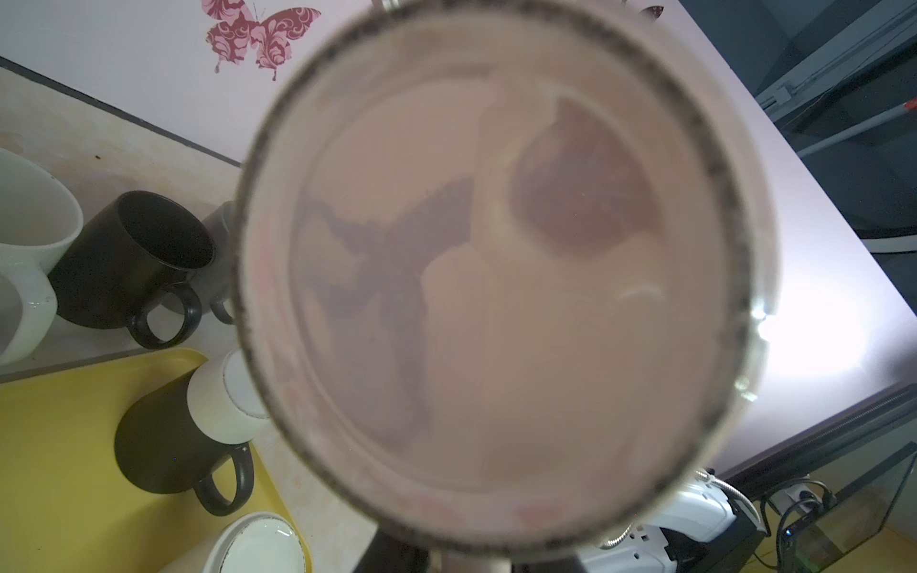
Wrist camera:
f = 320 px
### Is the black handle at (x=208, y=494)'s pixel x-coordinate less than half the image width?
yes

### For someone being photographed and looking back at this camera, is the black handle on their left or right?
right

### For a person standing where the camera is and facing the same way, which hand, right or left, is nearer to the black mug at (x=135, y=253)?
left

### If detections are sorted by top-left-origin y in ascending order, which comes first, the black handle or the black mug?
the black mug

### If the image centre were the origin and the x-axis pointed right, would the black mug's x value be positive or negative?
negative

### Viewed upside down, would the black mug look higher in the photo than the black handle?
no

